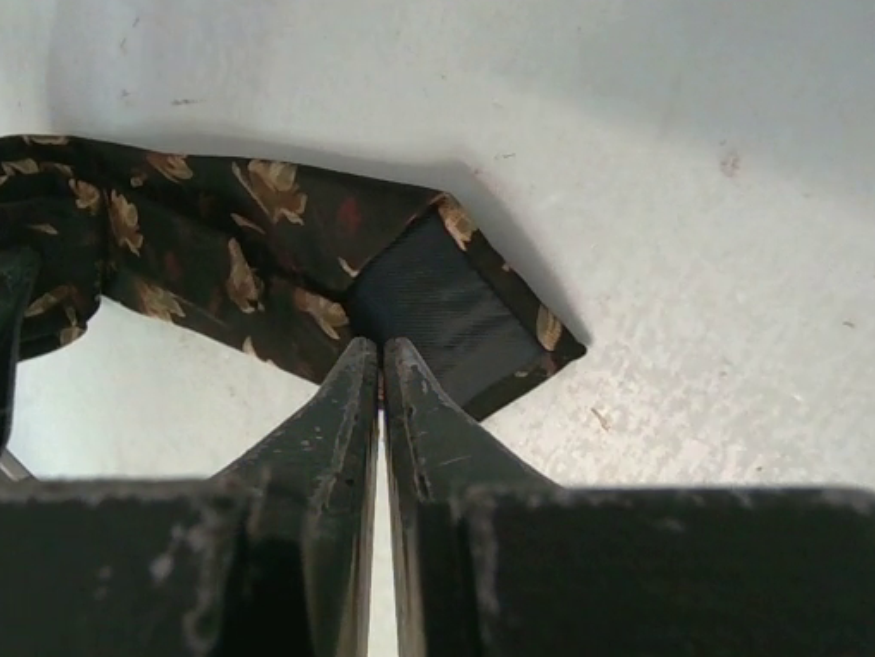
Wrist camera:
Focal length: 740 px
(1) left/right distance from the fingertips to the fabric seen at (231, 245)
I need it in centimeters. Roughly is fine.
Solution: 5 centimeters left.
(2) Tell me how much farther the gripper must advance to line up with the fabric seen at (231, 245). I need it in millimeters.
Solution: 78 millimeters.
